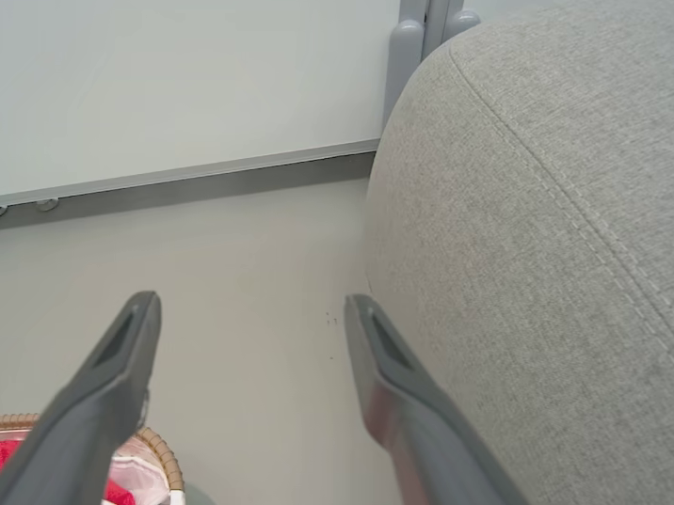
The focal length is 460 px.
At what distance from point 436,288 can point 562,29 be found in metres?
0.164

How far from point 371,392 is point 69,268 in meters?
0.658

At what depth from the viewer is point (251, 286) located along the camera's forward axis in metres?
0.601

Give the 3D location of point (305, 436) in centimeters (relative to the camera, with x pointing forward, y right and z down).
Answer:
(46.8, -3.1, 18.7)

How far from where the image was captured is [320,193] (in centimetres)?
72.7

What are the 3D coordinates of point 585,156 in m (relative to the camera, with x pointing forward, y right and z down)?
(0.232, 0.108, -0.042)

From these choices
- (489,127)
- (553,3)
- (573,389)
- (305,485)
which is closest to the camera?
(573,389)

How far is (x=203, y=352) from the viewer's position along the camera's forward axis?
1.735 feet

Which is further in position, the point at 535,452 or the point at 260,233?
the point at 260,233

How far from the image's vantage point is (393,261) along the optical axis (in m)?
0.356

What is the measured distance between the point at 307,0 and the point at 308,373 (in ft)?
1.389

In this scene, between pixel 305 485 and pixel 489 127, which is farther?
pixel 305 485

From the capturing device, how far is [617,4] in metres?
0.306

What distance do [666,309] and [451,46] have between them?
0.233 m

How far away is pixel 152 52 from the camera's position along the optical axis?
53.1 centimetres

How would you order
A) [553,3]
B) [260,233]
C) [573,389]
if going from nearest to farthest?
1. [573,389]
2. [553,3]
3. [260,233]

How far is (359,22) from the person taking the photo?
0.571m

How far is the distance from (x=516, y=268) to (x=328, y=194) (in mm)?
514

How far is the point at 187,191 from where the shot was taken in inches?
28.93

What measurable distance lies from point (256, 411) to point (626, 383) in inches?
14.72

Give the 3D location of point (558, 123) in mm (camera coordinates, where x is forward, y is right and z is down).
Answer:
(250, 104, -62)

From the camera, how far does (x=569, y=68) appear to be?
0.886 ft

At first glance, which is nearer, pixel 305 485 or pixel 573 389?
pixel 573 389
